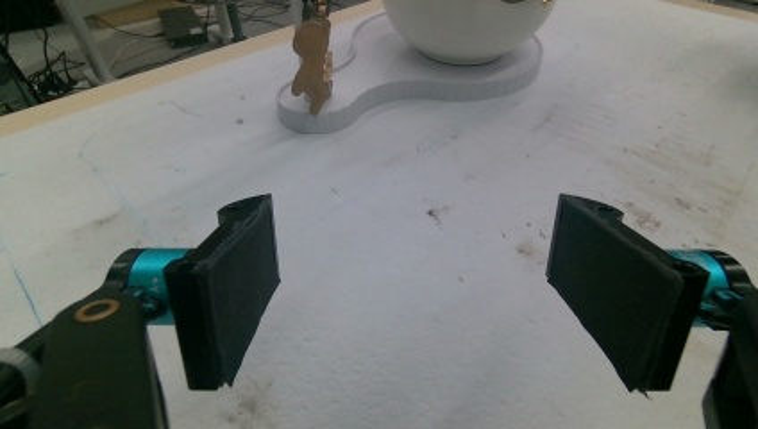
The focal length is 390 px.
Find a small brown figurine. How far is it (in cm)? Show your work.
Pixel: (311, 83)
Endpoints: (301, 66), (329, 66)
Size in pixels = 329 - 301 = 28 px
Real size ≈ 1.8 cm
Distance = focal length × real size / size in pixels = 390 × 1.8 / 28 = 25.1 cm
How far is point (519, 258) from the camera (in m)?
0.193
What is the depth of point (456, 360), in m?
0.157
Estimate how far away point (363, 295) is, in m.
0.177
